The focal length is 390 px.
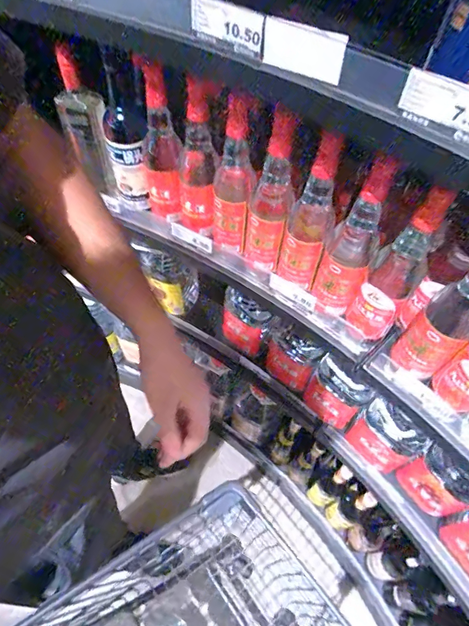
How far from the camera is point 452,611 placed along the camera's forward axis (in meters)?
0.758

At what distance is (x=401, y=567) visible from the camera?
2.821ft

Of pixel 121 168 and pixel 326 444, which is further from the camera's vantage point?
pixel 326 444

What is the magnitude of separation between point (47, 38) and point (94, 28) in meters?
0.093

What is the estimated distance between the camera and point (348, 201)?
1.760ft

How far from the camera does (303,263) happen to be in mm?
604

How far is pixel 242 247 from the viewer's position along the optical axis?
26.39 inches

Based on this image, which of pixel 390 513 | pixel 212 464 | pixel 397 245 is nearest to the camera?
pixel 397 245

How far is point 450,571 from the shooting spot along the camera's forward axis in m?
0.715

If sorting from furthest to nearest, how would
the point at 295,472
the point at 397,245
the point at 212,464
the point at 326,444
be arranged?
the point at 212,464
the point at 295,472
the point at 326,444
the point at 397,245

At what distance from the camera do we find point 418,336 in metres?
0.532

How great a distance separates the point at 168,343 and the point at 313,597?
1.015 metres

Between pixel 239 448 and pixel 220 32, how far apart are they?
1087 mm

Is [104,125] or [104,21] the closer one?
[104,21]

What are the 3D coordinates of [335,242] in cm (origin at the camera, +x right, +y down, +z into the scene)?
(15.6, -10.7, 60.9)

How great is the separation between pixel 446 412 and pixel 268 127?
46.1cm

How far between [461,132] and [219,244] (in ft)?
1.358

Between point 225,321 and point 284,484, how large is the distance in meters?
0.573

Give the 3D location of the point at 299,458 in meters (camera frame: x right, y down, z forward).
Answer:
(0.171, 0.385, 1.008)

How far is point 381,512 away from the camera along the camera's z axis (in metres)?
0.835

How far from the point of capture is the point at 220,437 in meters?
1.265

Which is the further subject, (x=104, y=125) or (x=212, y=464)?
(x=212, y=464)

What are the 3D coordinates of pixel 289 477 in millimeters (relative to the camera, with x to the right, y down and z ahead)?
(158, 478, 1102)
